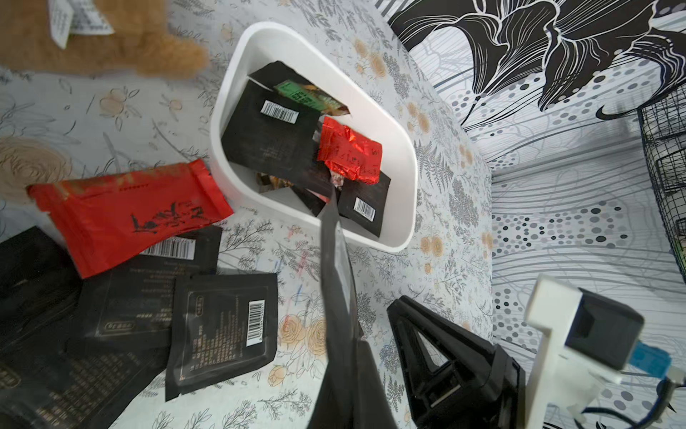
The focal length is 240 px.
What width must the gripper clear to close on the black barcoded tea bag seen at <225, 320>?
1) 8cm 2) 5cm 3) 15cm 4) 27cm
1) 8cm
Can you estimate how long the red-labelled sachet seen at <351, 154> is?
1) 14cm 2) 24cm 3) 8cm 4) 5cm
3) 8cm
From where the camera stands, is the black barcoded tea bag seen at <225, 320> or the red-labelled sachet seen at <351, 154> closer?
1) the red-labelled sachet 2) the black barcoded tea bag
2) the black barcoded tea bag
